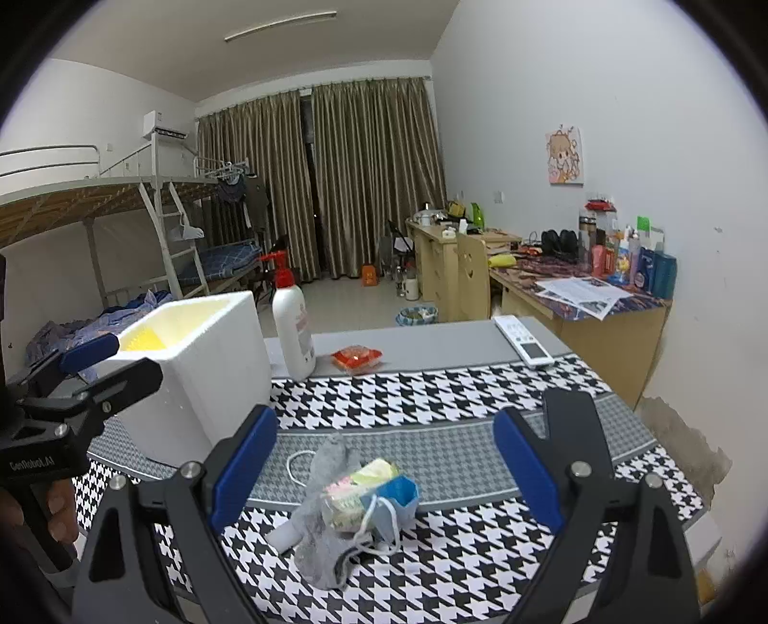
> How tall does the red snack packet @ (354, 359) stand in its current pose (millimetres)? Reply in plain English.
As it sits, the red snack packet @ (354, 359) is 28 mm tall.
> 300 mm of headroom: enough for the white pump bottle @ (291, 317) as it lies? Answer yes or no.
Yes.
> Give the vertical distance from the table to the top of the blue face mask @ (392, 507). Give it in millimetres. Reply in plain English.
The top of the blue face mask @ (392, 507) is 88 mm above the table.
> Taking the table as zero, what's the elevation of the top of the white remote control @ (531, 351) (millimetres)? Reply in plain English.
Measured up from the table, the highest point of the white remote control @ (531, 351) is at 19 mm.
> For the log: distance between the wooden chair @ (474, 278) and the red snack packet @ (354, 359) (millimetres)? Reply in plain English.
The estimated distance from the red snack packet @ (354, 359) to the wooden chair @ (474, 278) is 857 mm.
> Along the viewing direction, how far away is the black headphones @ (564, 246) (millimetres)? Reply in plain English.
In this image, the depth of the black headphones @ (564, 246) is roughly 1090 mm.
